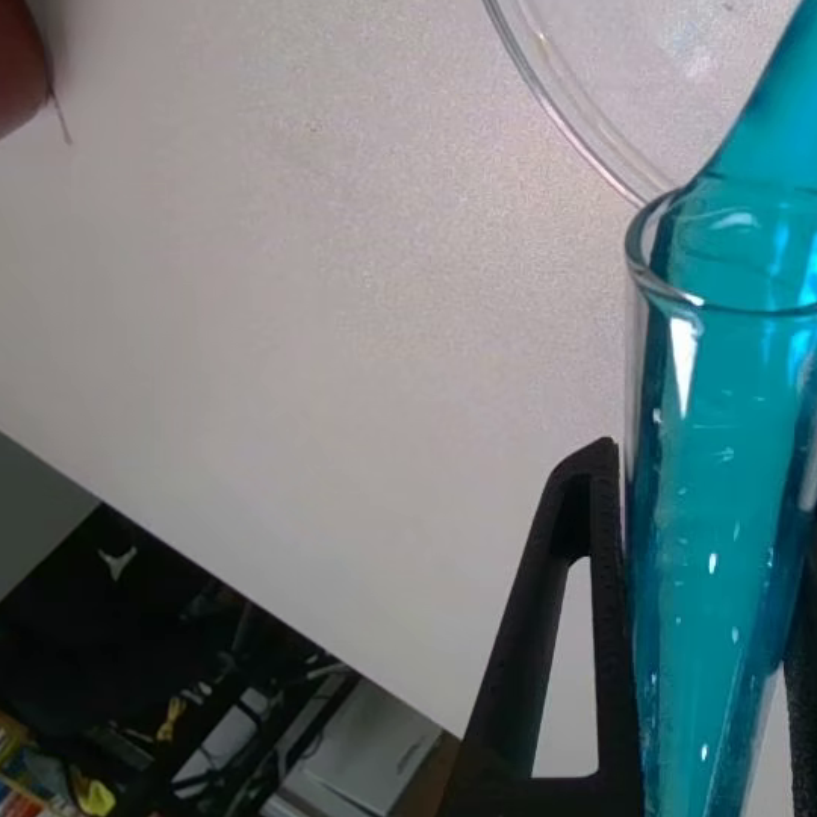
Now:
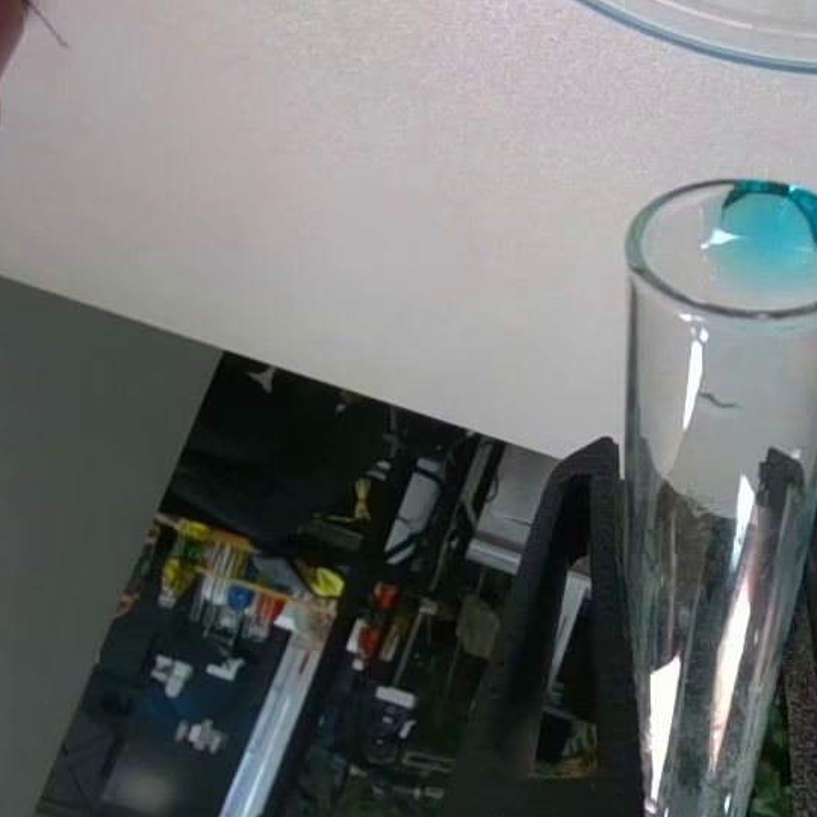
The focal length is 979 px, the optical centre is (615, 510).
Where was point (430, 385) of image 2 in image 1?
[297, 584]
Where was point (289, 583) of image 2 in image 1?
[54, 789]
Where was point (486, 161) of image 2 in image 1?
[436, 357]
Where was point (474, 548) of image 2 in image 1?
[272, 804]
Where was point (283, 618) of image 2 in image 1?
out of view
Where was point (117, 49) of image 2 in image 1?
[118, 160]
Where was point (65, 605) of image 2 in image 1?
out of view
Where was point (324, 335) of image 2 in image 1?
[207, 503]
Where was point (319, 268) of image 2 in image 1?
[230, 430]
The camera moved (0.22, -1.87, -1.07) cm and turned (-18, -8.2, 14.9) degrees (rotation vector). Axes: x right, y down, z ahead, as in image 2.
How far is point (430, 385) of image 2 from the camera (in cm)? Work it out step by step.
Match in image 1: (297, 584)
Lens distortion: small
Without the rotation = (297, 584) rotated by (18, 8.2, -14.9) degrees = (431, 339)
Parallax in y = 339 - 385 = -46 px
Pixels from centre = 339 - 510 = -171 px
Depth = (focal length * move down - pixels from centre * move ahead) / parallax = (979 * (-1.87) - (-171) * (-1.07)) / (-46) = (-1830.73 - 182.97) / (-46) = -2013.7 / (-46) = 43.8 cm
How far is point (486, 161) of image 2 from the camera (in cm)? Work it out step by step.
Match in image 1: (436, 357)
Lens distortion: small
Without the rotation = (436, 357) rotated by (18, 8.2, -14.9) degrees = (489, 63)
Parallax in y = 63 - 161 = -98 px
Pixels from centre = 63 - 510 = -447 px
Depth = (focal length * move down - pixels from centre * move ahead) / parallax = (979 * (-1.87) - (-447) * (-1.07)) / (-98) = (-1830.73 - 478.29) / (-98) = -2309.02 / (-98) = 23.6 cm
